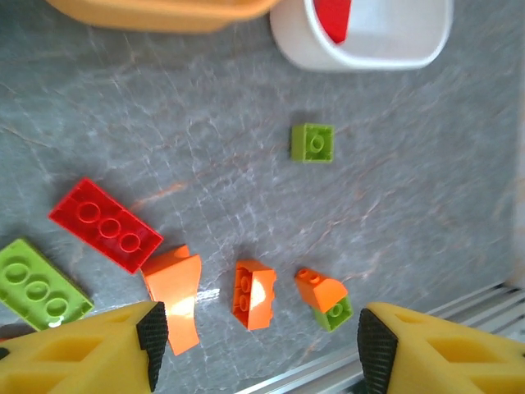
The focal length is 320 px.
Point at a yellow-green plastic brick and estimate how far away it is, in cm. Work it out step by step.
Pixel: (35, 290)
Edge pixels: (16, 311), (55, 269)
Apparent size = √((55 - 16)² + (311 - 269)²) = 57 px
Actual size ≈ 3.3 cm
Depth = focal length × actual size / apparent size = 320 × 3.3 / 57 = 18.5 cm
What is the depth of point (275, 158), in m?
0.286
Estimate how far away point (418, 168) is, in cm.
38.4
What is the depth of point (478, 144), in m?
0.443
